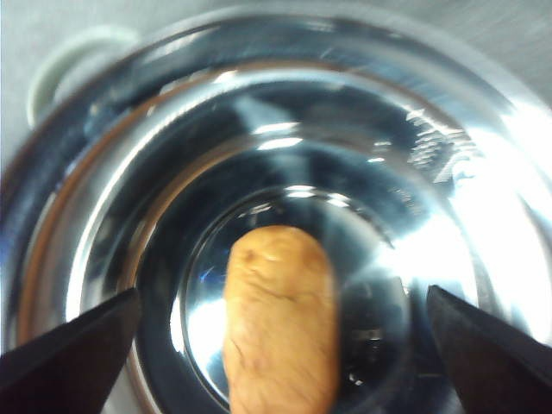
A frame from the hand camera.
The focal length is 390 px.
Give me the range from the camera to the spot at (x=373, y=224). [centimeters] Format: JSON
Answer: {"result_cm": 20.0}
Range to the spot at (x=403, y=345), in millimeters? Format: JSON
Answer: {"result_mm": 190}
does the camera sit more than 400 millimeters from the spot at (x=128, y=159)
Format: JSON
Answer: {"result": false}
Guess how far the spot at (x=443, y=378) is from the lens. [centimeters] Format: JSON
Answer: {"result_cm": 10.3}
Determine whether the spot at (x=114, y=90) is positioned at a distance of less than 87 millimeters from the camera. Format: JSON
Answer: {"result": false}
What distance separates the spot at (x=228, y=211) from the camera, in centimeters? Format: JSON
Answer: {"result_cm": 21.3}
